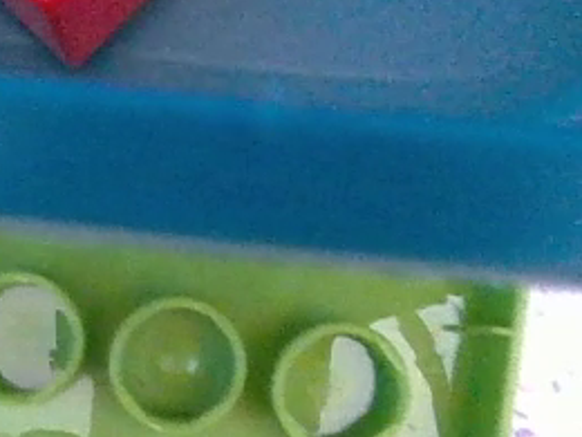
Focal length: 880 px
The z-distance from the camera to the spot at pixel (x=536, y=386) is 100 mm.
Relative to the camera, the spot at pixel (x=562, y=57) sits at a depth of 100 mm.
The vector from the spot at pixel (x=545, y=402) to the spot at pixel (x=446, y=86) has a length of 36 mm.
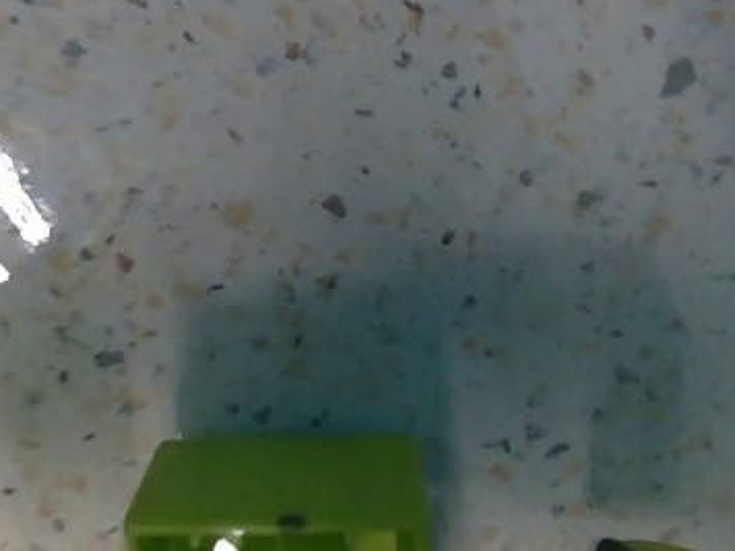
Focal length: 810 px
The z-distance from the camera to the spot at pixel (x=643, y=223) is 97 mm.
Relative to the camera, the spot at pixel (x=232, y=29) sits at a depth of 90 mm.
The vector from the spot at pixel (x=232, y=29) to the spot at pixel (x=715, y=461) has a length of 79 mm.
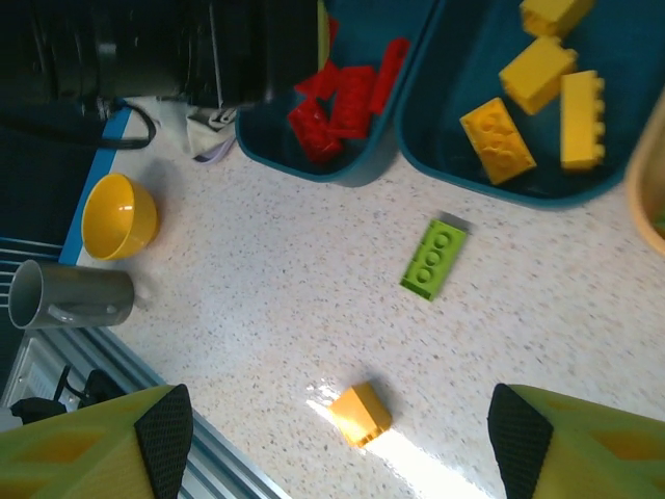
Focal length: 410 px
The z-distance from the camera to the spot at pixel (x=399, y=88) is 314 mm.
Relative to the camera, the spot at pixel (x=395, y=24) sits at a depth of 395 mm.
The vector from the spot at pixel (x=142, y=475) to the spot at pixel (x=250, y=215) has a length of 403 mm.
